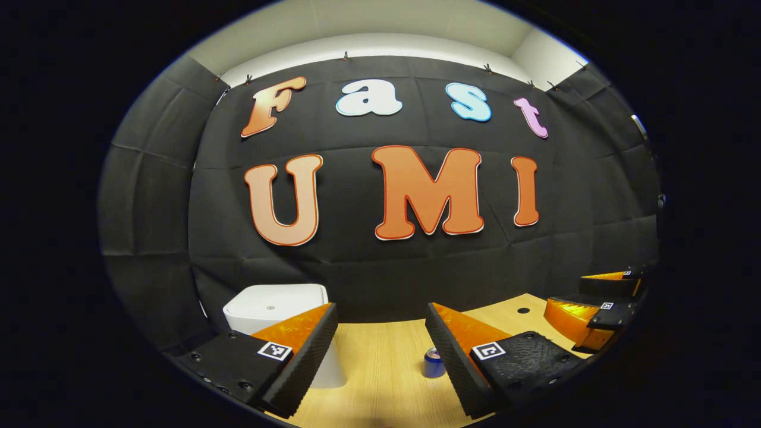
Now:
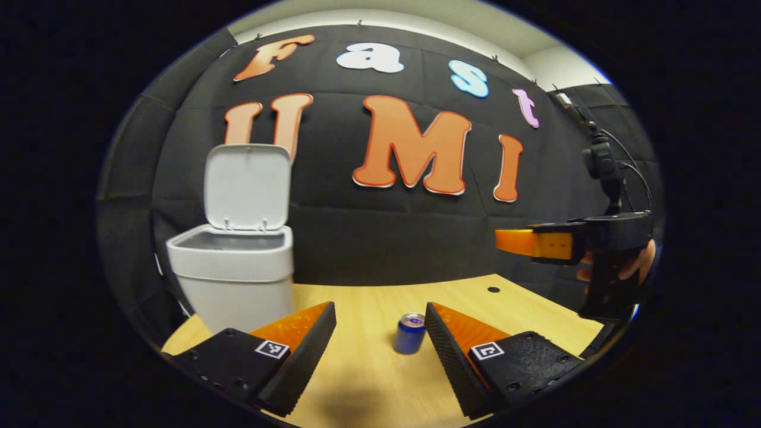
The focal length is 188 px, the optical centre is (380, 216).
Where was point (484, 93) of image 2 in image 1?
[487, 114]
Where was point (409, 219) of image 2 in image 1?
[435, 262]
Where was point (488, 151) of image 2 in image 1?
[502, 179]
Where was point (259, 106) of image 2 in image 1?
[274, 168]
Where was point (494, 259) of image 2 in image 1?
[523, 282]
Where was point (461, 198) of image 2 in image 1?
[481, 234]
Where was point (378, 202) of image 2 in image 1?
[402, 252]
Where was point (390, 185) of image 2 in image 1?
[411, 235]
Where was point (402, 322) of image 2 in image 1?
[427, 355]
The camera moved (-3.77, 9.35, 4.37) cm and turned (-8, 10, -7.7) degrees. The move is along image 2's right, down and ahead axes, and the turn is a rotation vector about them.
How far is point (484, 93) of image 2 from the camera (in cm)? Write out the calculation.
In image 1: (487, 114)
Lens distortion: too large to triangulate
Estimated depth ≈ 52.6 cm
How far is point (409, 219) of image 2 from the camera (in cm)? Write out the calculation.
In image 1: (435, 262)
Lens distortion: too large to triangulate
Estimated depth ≈ 59.3 cm
